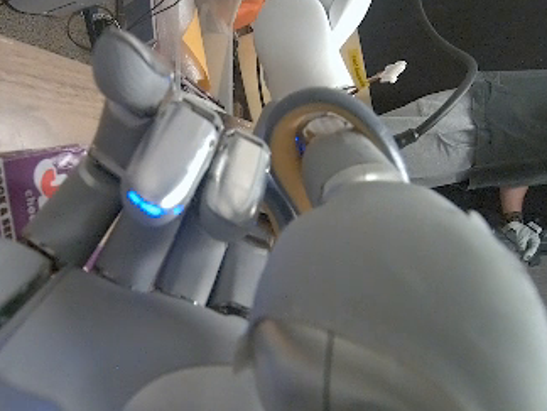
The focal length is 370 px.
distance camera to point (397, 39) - 5.6 feet
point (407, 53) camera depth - 5.5 feet
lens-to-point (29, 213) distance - 0.5 feet
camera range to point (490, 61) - 5.3 feet
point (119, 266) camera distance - 0.3 feet
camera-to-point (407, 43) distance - 5.5 feet
